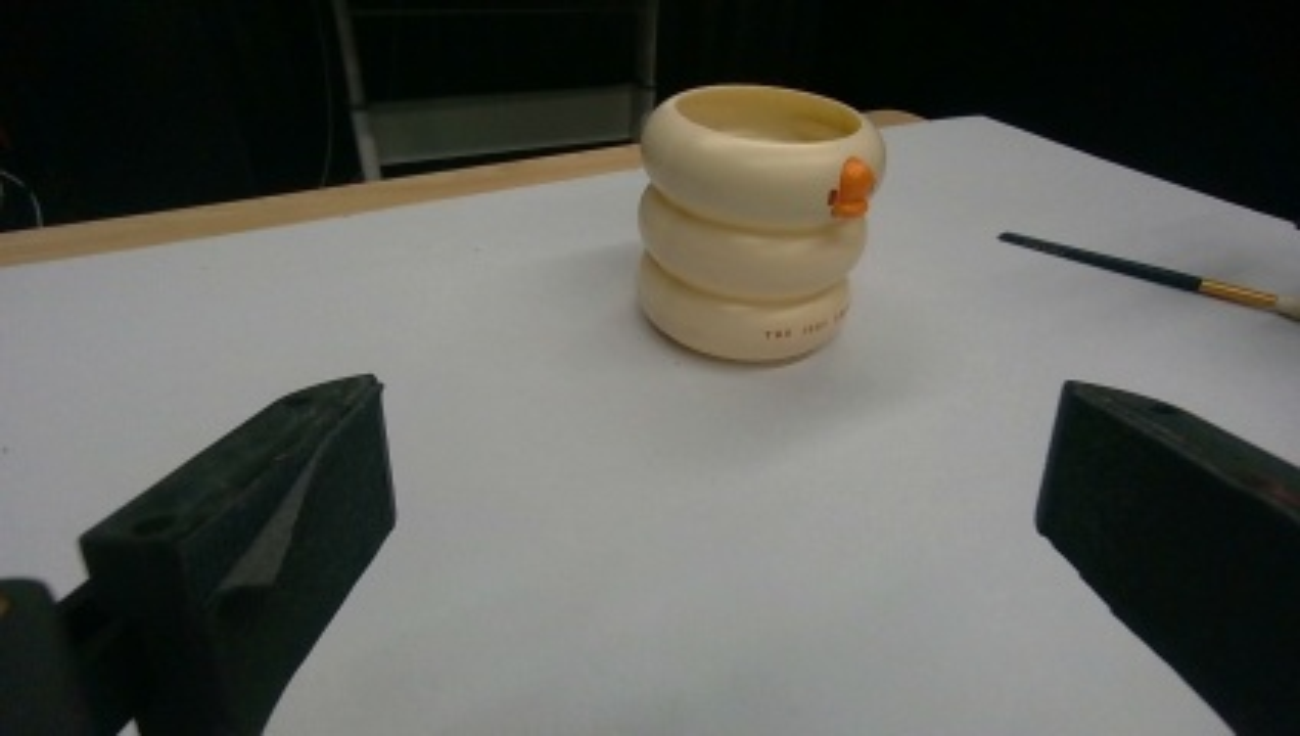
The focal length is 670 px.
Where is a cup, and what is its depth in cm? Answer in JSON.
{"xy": [758, 222], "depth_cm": 25.6}
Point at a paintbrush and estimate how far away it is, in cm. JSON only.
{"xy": [1142, 274], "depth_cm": 39.4}
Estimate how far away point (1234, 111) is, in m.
0.879
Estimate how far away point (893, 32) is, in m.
1.415
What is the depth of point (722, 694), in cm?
17.9
